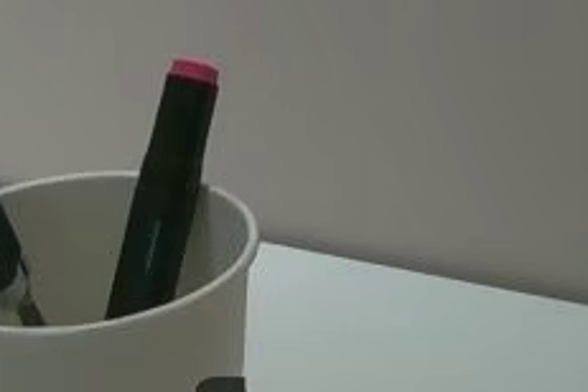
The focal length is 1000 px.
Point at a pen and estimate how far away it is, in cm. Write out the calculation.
Position in the image: (171, 169)
Edge pixels: (135, 184), (197, 199)
Span in pixels = sqrt((197 - 135)^2 + (199 - 184)^2) = 64 px
Physical span: about 1.6 cm
Depth = focal length * physical span / span in pixels = 1000 * 1.6 / 64 = 25.0 cm
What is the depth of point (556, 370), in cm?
41.7
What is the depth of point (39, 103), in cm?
54.3
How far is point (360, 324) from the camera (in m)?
0.448
